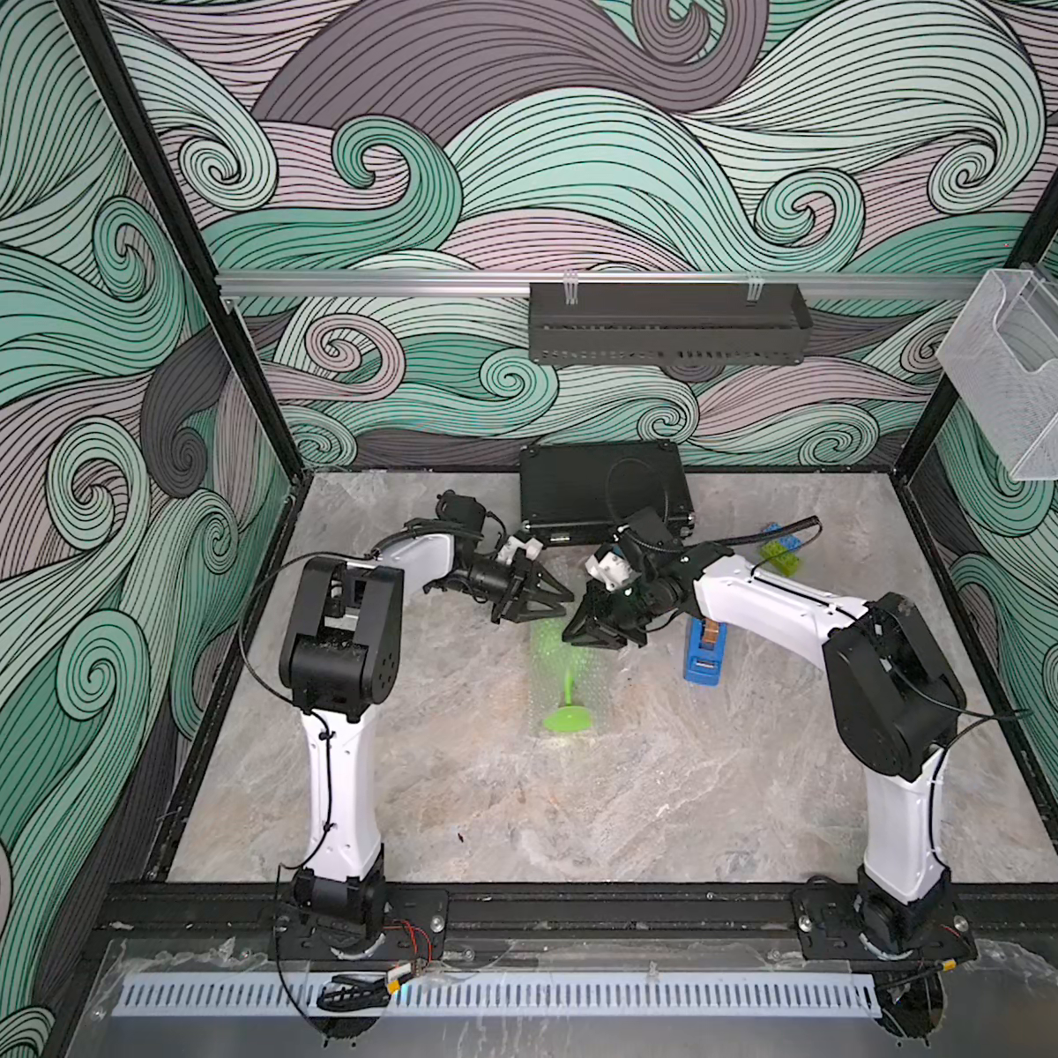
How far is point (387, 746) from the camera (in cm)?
89.6
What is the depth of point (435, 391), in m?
1.16
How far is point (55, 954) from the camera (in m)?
0.70
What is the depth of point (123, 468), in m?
0.81
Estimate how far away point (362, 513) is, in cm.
117.7
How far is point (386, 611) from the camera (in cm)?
58.4
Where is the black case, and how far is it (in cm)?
(607, 488), 79.8 cm
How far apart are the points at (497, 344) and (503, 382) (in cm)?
8.3
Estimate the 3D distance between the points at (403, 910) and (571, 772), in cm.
25.8
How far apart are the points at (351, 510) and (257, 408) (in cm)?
23.9
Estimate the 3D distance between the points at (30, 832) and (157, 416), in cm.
51.2
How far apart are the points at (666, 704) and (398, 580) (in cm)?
50.0
